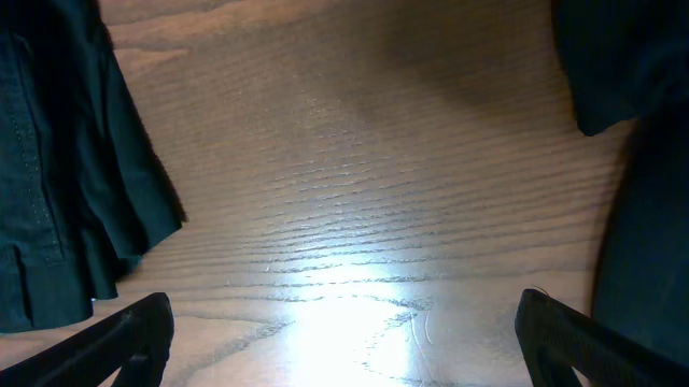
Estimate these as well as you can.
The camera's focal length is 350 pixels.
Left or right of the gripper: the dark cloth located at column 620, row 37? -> Right, judging by the image.
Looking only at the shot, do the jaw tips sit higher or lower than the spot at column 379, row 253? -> The jaw tips are lower in the shot.
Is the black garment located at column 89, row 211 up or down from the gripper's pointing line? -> Move down.
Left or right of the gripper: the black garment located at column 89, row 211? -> Left, judging by the image.
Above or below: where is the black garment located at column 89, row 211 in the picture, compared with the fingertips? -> In the picture, the black garment located at column 89, row 211 is above the fingertips.
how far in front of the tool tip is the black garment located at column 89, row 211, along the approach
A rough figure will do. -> Around 0.15 m to go.
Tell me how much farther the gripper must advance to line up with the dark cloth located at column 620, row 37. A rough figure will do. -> About 0.10 m.
